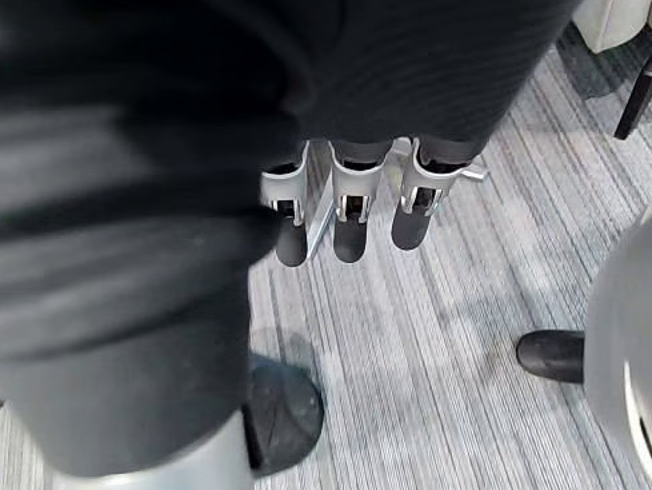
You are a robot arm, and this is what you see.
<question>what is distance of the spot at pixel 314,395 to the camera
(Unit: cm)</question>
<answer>about 59.2 cm</answer>
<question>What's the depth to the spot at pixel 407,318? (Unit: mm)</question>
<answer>about 617 mm</answer>
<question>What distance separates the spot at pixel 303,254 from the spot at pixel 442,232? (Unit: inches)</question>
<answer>about 20.0 in</answer>
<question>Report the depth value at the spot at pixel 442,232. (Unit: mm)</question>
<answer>about 640 mm</answer>
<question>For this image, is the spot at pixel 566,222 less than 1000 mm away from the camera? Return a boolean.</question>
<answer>true</answer>
